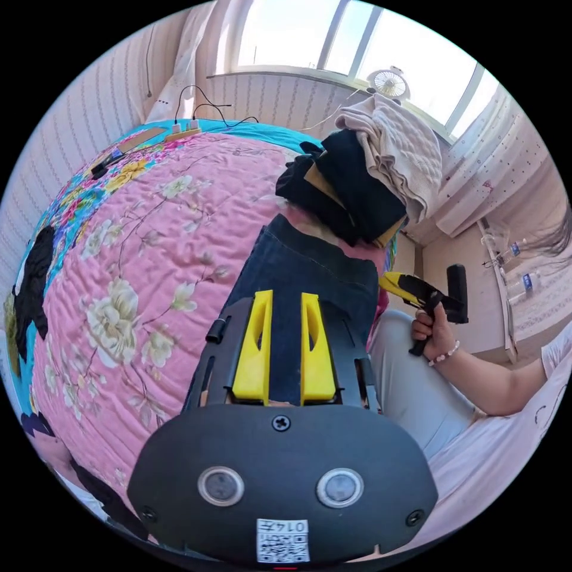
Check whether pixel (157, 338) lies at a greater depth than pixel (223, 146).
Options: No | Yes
No
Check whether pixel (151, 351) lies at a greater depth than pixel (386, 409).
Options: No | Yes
No
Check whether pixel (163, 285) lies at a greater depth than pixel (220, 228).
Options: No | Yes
No
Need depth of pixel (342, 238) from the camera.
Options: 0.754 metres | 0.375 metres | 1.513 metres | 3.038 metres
0.375 metres
